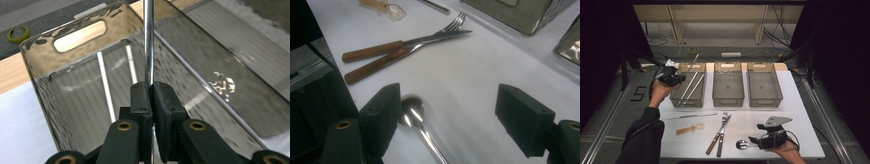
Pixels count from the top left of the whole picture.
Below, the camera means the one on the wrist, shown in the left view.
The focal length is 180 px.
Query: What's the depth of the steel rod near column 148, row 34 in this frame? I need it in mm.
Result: 89 mm
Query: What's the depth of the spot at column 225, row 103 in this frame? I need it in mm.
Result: 263 mm
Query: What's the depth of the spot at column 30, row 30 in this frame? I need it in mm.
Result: 1310 mm
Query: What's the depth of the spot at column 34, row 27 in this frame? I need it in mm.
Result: 1327 mm
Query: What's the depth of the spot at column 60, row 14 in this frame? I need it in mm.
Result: 1400 mm
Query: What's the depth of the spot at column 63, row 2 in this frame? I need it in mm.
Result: 1482 mm
